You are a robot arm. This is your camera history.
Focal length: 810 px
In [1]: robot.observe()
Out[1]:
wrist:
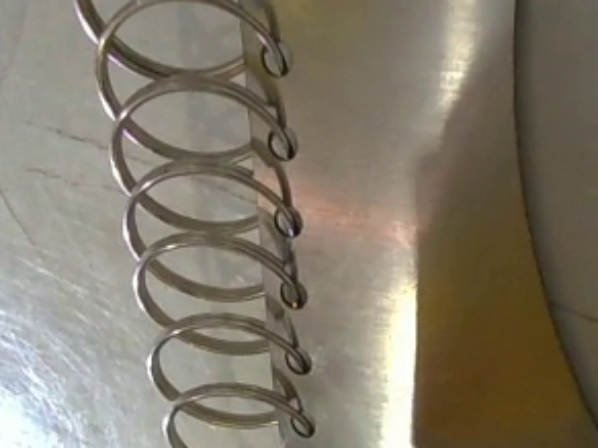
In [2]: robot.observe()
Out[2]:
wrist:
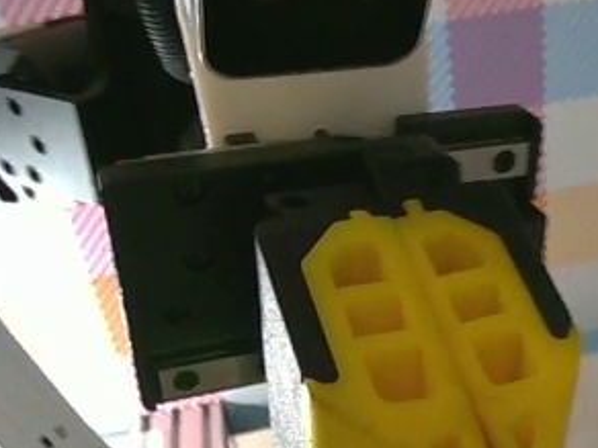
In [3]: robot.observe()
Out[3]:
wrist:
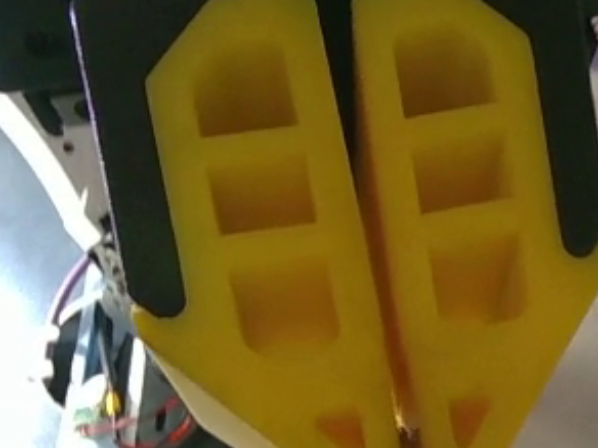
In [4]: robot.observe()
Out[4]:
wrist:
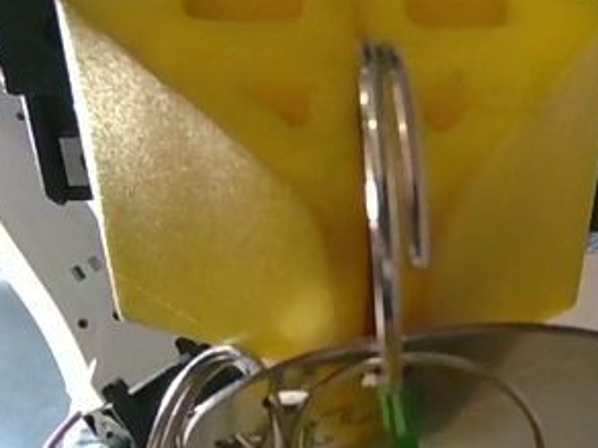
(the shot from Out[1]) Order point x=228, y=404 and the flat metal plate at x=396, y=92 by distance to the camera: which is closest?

flat metal plate at x=396, y=92

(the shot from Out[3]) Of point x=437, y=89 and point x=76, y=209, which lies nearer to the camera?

point x=437, y=89

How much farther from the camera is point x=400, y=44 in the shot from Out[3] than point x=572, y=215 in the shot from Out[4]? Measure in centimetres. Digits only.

2.2

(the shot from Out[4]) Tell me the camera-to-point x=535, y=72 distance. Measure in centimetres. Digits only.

6.4

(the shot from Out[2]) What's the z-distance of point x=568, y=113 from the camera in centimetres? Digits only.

74.0

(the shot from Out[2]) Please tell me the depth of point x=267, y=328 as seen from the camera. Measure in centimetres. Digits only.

15.0

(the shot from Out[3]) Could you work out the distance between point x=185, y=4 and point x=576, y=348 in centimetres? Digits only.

46.9

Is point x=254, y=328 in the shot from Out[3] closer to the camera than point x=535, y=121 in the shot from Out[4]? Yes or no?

No.

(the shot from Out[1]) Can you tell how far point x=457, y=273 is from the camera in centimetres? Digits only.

9.7

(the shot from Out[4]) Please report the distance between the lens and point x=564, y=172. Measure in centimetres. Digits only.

6.6

